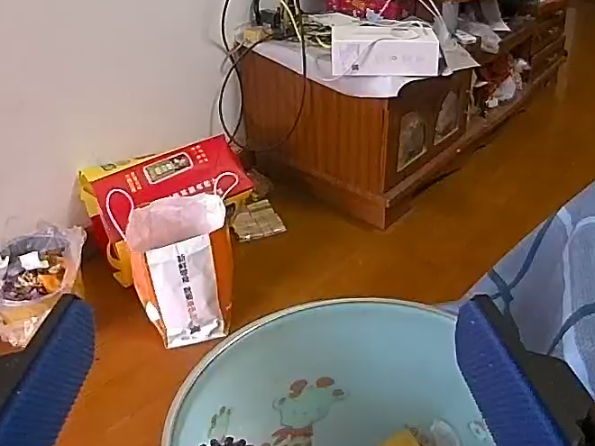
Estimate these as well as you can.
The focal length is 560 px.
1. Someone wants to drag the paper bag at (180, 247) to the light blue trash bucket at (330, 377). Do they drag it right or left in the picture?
right
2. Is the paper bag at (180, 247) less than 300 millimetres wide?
yes
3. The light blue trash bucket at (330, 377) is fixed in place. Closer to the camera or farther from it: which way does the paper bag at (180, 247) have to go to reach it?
closer
